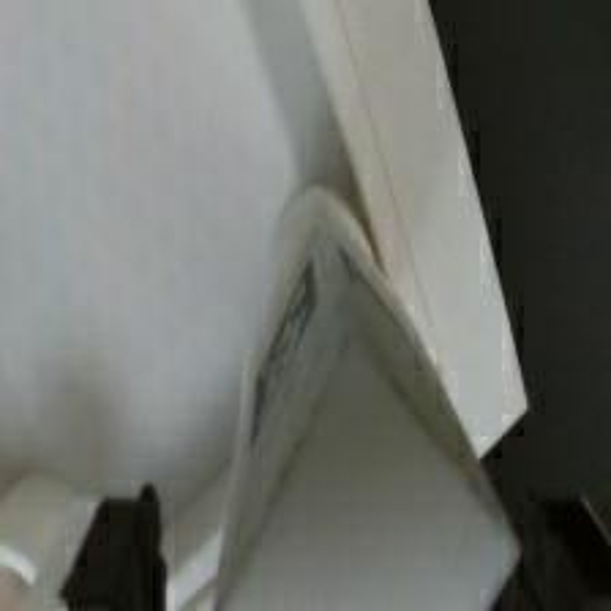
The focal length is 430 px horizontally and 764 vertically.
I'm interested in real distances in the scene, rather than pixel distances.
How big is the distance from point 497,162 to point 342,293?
10.3cm

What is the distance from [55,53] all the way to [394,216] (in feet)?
0.346

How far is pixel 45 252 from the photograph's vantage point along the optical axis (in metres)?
0.141

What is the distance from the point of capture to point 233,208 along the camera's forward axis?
14.2 cm

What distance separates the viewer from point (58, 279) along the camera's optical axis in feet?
0.469

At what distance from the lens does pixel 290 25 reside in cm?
13.4

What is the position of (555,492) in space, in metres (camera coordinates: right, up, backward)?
(0.097, -0.042, -0.170)

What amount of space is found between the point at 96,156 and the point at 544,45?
14.6cm

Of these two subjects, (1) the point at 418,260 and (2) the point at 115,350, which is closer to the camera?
(1) the point at 418,260

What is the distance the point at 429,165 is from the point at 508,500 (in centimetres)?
9.4

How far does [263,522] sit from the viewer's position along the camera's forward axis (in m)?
0.055

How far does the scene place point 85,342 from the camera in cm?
14.7

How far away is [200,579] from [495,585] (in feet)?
0.334

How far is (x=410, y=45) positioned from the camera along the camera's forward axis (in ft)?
0.370

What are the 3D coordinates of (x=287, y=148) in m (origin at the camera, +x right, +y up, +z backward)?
(-0.007, 0.028, -0.140)

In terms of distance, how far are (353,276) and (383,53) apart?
0.049 metres

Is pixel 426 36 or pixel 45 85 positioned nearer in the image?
pixel 426 36

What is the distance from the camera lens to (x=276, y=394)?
0.074m

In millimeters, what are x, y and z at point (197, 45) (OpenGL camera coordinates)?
(-35, 44, -134)

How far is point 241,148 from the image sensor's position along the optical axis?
0.458 ft

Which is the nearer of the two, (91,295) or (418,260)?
(418,260)
